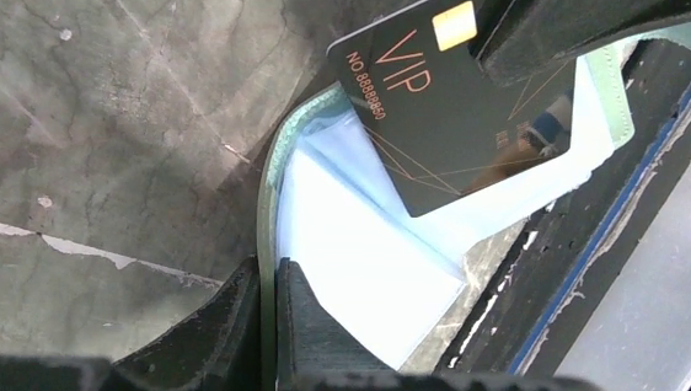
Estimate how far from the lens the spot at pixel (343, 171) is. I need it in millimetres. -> 152 mm
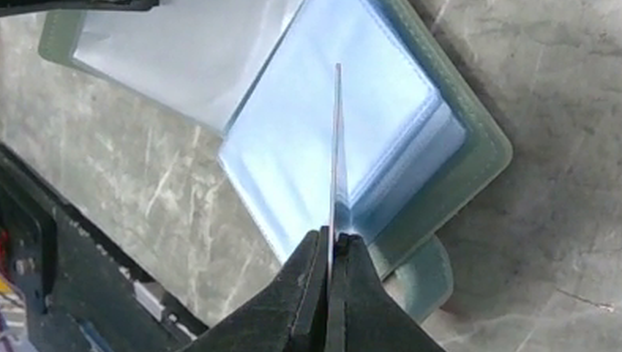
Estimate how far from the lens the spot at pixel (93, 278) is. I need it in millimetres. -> 412 mm
